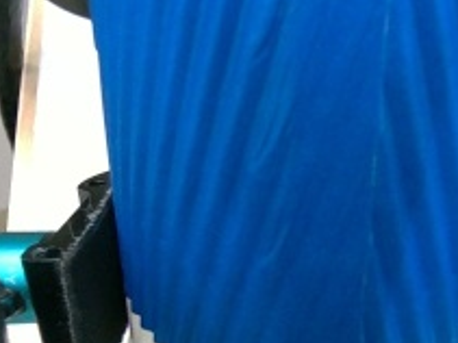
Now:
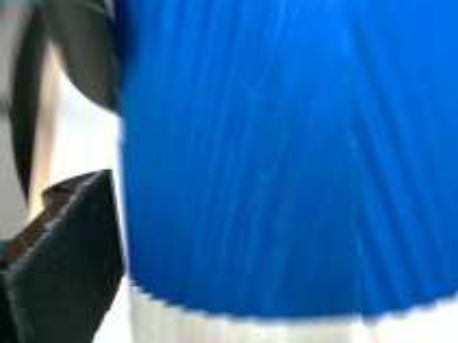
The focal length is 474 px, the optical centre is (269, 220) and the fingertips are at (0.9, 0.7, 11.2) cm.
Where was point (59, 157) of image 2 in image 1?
[41, 98]
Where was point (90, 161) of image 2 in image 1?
[74, 108]
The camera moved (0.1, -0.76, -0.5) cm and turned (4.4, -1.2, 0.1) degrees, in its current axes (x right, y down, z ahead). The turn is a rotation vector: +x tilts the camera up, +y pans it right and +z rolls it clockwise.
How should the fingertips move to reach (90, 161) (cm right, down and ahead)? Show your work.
Same point in image 1: (74, 108)
Lens distortion: small
With the camera's turn undone = (74, 108) rotated by (-4.4, 1.2, -0.1) degrees = (88, 147)
Disparity in y = 147 − 161 = -14 px
Pixels from centre = 147 − 220 = -73 px
Depth = (focal length × move down − pixels from centre × move ahead) ÷ disparity = (474 × (-0.76) − (-73) × (-0.5)) ÷ (-14) = (-360.24 − 36.5) ÷ (-14) = -396.74 ÷ (-14) = 28.3 cm
Right of the camera = (x − centre x) × depth ÷ focal length = (90 − 269) × 28.3 ÷ 474 = -10.7 cm
Down from the camera = (y − centre y) × depth ÷ focal length = (161 − 220) × 28.3 ÷ 474 = -3.5 cm
From the fingertips = (right, down, depth) − fingertips = (-10.7, -3.5, 28.3) − (0.9, 0.7, 11.2) = (-11.6, -4.2, 17.1) cm
Would closing now pinch that exact spot? no
